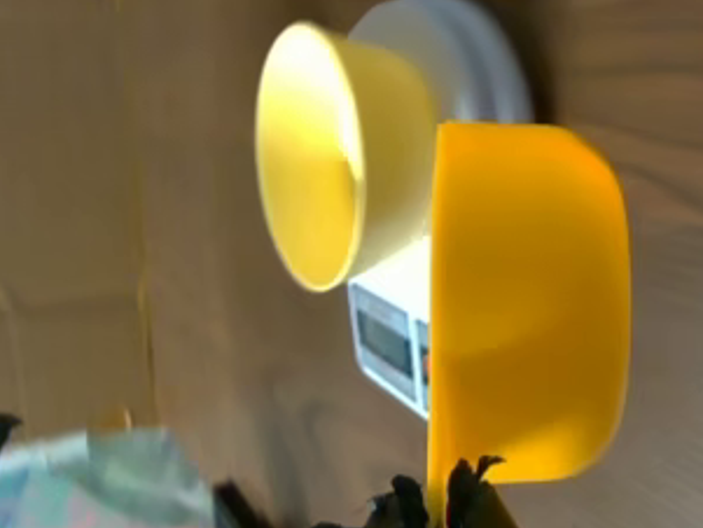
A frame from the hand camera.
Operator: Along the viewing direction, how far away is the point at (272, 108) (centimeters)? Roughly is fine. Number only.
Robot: 39
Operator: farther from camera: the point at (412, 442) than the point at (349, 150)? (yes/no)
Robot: yes
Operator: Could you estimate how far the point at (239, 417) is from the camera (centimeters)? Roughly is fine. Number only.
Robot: 79
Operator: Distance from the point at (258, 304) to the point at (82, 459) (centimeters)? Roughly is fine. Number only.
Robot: 64
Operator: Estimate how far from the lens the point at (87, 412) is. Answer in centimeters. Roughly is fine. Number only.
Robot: 117
